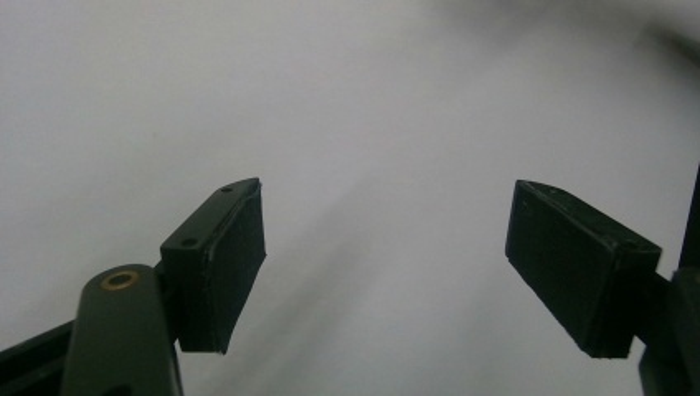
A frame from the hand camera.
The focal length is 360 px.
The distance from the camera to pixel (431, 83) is 24cm.
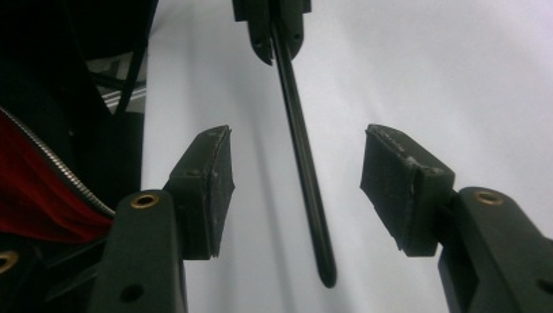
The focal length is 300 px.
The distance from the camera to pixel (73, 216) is 17cm.
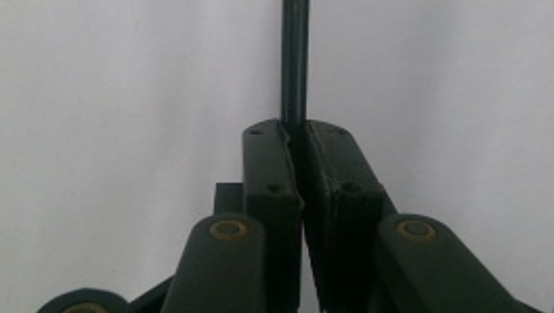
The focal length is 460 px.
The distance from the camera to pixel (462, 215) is 16cm.
